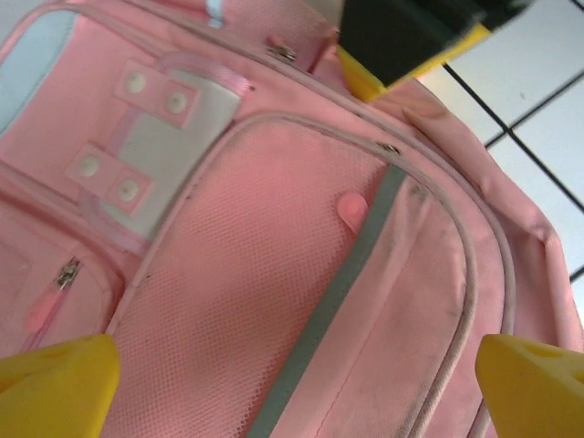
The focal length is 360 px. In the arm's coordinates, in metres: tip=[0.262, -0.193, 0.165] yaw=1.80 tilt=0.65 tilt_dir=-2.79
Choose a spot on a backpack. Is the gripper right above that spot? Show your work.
Backpack: at (297, 255)
Going straight down, the gripper lands at: (309, 325)
Error right in the picture: about -0.005 m
Error up in the picture: about 0.032 m
Picture right, in the arm's axes = (cos(yaw), sin(yaw)) = (cos(1.80), sin(1.80)) = (-0.227, 0.974)
Picture up, in the arm's axes = (-sin(yaw), cos(yaw)) = (-0.974, -0.227)
Move = error right * picture right + error up * picture up = -0.005 * (-0.227, 0.974) + 0.032 * (-0.974, -0.227) = (-0.030, -0.012) m
Target = tip + move = (0.262, -0.193) + (-0.030, -0.012) = (0.232, -0.205) m
Distance to move = sqrt((-0.030)^2 + (-0.012)^2) = 0.032 m
Lined up (within 0.02 m)? 0.032 >= 0.02, so no
